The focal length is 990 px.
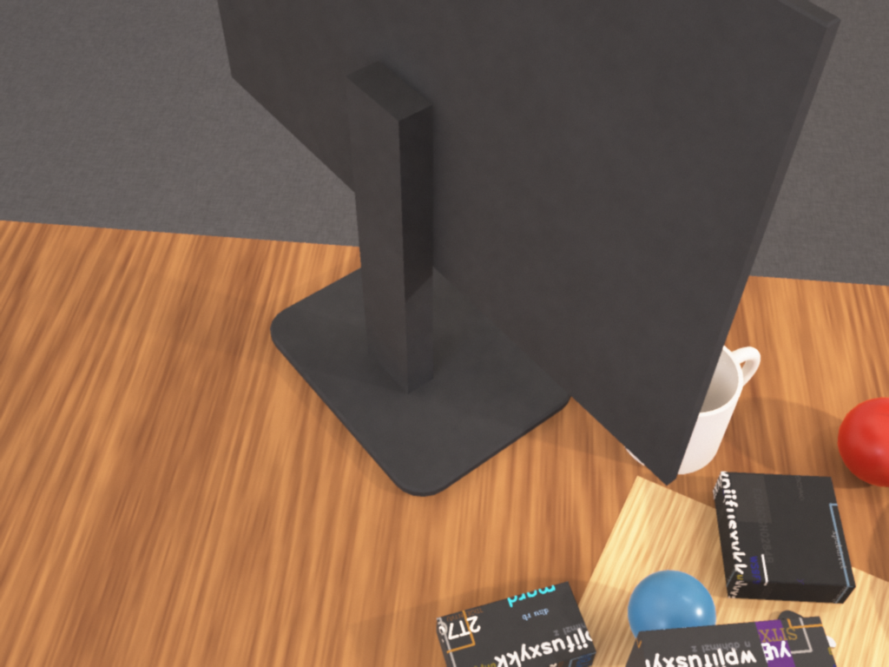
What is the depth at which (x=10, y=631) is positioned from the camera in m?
0.668

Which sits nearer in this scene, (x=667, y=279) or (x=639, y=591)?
(x=667, y=279)

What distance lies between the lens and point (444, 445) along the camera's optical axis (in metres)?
0.754

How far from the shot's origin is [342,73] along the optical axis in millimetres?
664

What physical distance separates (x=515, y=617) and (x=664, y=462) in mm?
158

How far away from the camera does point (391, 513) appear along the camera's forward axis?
0.727 metres

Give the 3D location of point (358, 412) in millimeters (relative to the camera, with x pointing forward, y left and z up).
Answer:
(772, 67, -62)

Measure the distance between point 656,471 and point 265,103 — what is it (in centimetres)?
43.9

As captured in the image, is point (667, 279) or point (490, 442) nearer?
point (667, 279)

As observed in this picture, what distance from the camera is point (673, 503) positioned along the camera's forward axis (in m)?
0.734

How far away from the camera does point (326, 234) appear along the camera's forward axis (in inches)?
80.15

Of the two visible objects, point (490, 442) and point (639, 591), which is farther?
point (490, 442)

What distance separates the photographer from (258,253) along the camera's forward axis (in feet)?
2.938

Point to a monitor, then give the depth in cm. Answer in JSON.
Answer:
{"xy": [530, 207], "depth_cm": 55.6}

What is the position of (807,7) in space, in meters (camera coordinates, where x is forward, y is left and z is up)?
(0.352, -0.129, 0.116)

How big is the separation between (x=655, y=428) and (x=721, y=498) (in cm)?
18.4

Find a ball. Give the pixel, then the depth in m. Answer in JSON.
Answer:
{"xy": [669, 603], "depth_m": 0.625}

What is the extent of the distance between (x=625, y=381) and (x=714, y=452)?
0.724 feet

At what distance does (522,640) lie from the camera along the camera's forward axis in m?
0.640
